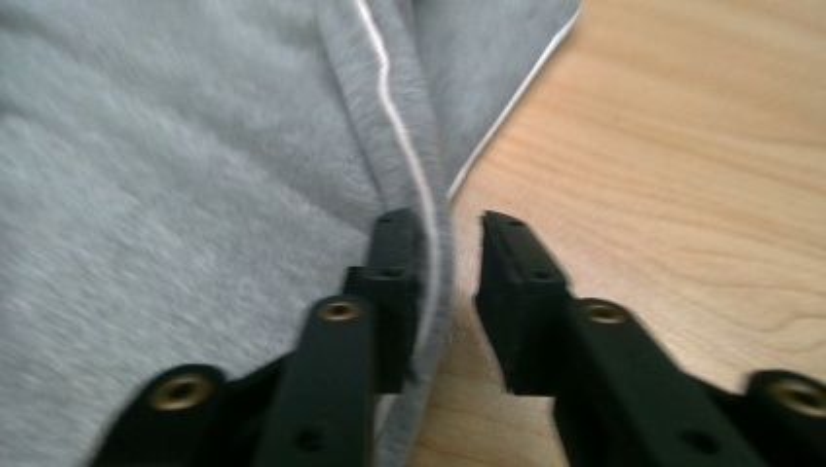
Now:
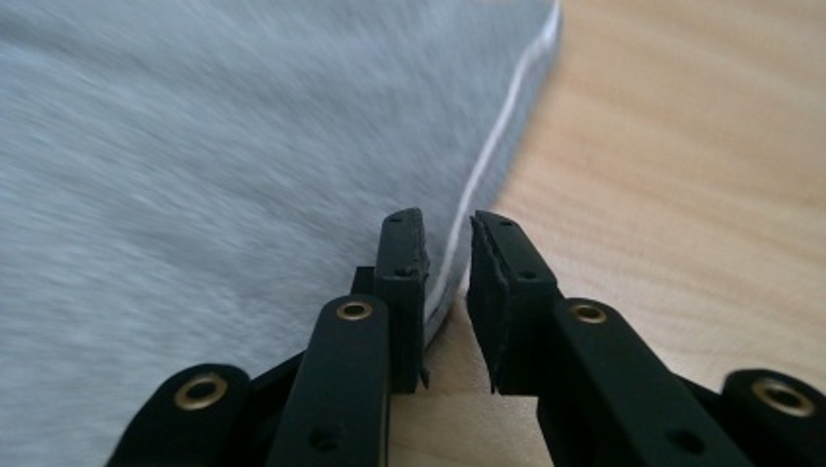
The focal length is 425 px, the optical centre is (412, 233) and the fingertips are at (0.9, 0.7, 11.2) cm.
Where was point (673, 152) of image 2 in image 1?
[697, 108]
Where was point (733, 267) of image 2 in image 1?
[764, 209]
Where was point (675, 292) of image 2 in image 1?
[708, 234]
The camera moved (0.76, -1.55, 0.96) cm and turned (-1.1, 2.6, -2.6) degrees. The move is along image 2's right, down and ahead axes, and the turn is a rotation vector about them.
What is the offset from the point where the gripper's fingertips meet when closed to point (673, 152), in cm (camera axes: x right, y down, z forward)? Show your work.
Same point in image 1: (697, 108)
Lens distortion: small
Without the rotation = (697, 108) rotated by (1.1, -2.6, 2.6) degrees = (677, 115)
Disparity in y = 115 - 152 = -37 px
Pixels from centre = 115 - 233 = -118 px
Depth = (focal length × move down - pixels from centre × move ahead) / disparity = (425 × (-1.55) - (-118) × 0.96) / (-37) = (-658.75 - (-113.28)) / (-37) = -545.47 / (-37) = 14.7 cm
Right of the camera = (x - centre x) × depth / focal length = (673 - 412) × 14.7 / 425 = 9.0 cm
Down from the camera = (y - centre y) × depth / focal length = (152 - 233) × 14.7 / 425 = -2.8 cm
Offset = (right, down, depth) - fingertips = (9.0, -2.8, 14.7) - (0.9, 0.7, 11.2) = (8.1, -3.5, 3.5) cm
Would closing now pinch that exact spot? no
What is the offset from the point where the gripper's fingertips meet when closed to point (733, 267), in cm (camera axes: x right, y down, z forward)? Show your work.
Same point in image 1: (764, 209)
Lens distortion: small
Without the rotation = (764, 209) rotated by (1.1, -2.6, 2.6) degrees = (734, 217)
Disparity in y = 217 - 267 = -50 px
Pixels from centre = 217 - 233 = -16 px
Depth = (focal length × move down - pixels from centre × move ahead) / disparity = (425 × (-1.55) - (-16) × 0.96) / (-50) = (-658.75 - (-15.36)) / (-50) = -643.39 / (-50) = 12.9 cm
Right of the camera ≈ 9.9 cm
Down from the camera ≈ 1.1 cm
Offset = (right, down, depth) - fingertips = (9.9, 1.1, 12.9) - (0.9, 0.7, 11.2) = (9.0, 0.4, 1.7) cm
Would closing now pinch that exact spot? no
